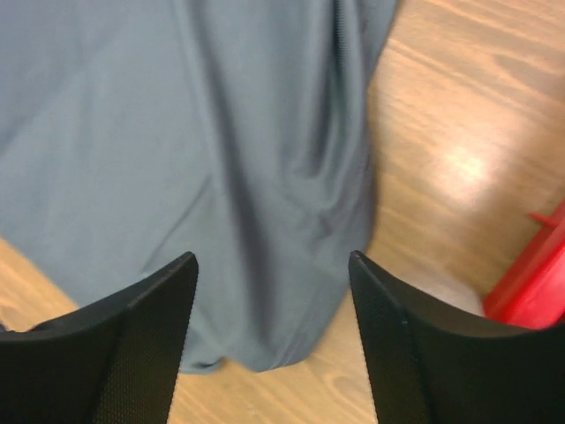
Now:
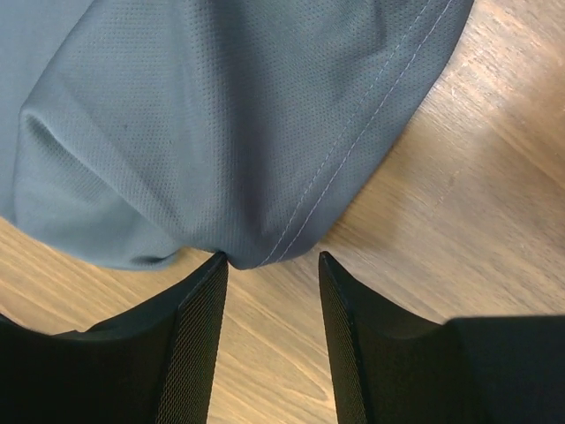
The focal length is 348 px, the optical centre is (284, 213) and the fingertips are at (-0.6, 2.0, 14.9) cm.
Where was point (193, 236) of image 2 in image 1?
[228, 347]
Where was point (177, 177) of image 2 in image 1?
[219, 309]
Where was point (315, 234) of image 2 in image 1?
[308, 346]
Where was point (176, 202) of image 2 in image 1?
[220, 325]
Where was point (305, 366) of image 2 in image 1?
out of view
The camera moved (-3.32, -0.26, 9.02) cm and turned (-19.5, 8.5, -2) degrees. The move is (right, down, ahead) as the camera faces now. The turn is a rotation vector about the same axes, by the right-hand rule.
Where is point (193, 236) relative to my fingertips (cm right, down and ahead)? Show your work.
In image 1: (228, 347)
Lens distortion: small, but the point shifts too little to triangulate reliably
Depth ≈ 13.6 cm
Right of the camera = (x - centre x) · depth / focal length = (193 - 284) · 13.6 / 348 = -3.6 cm
Down from the camera = (y - centre y) · depth / focal length = (236 - 213) · 13.6 / 348 = 0.9 cm
From the fingertips = (right, down, depth) - fingertips = (-3.6, 0.9, 13.6) - (-0.6, 2.0, 14.9) = (-3.0, -1.1, -1.3) cm
If I closed now, would that point be between the fingertips? maybe
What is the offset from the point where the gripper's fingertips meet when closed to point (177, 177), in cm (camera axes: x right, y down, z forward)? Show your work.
In image 1: (219, 309)
Lens distortion: small, but the point shifts too little to triangulate reliably
Depth ≈ 13.1 cm
Right of the camera = (x - centre x) · depth / focal length = (177 - 284) · 13.1 / 348 = -4.0 cm
Down from the camera = (y - centre y) · depth / focal length = (177 - 213) · 13.1 / 348 = -1.4 cm
From the fingertips = (right, down, depth) - fingertips = (-4.0, -1.4, 13.1) - (-0.6, 2.0, 14.9) = (-3.4, -3.4, -1.8) cm
If I closed now, would that point be between the fingertips? no
